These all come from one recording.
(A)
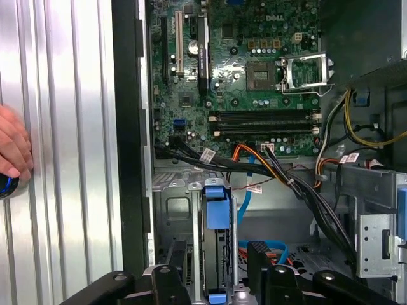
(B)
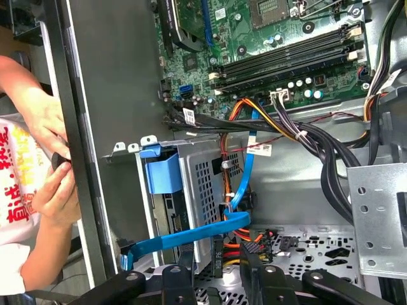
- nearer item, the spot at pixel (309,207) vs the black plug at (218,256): the black plug at (218,256)
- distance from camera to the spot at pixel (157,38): 35.8 centimeters
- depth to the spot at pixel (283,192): 31.5 centimeters
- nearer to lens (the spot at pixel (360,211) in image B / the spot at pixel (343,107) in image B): the spot at pixel (360,211) in image B
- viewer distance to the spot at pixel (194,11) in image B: 29.0 centimeters
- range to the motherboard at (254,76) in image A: 36.7 centimeters
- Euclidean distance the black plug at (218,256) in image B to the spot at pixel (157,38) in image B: 31.5 centimeters
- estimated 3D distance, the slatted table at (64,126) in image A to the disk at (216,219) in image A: 28.9 centimeters
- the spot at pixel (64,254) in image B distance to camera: 58.6 centimeters
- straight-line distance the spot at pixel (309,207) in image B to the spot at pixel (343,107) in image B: 12.1 centimeters
